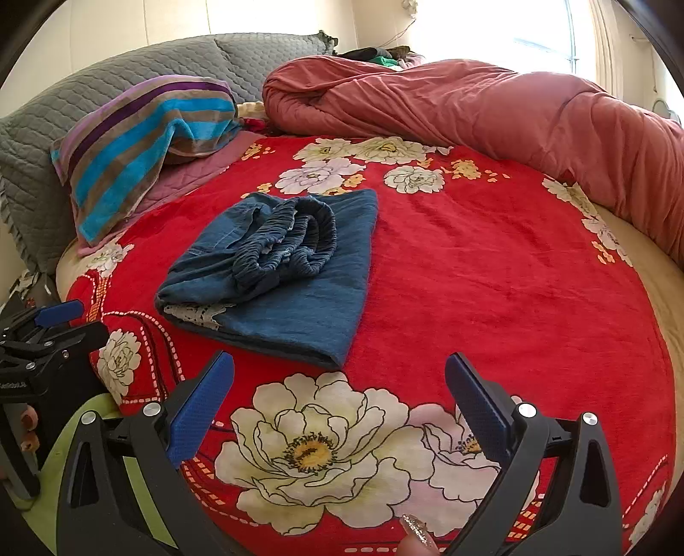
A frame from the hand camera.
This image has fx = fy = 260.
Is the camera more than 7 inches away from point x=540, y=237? yes
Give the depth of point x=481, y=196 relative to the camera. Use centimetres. About 35.4 centimetres.
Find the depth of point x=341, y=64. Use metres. Around 0.639 metres.
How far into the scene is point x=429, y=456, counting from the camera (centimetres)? Close to 12.4 centimetres.
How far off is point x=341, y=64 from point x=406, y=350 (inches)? Looks like 34.9 inches.
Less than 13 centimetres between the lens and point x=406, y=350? no
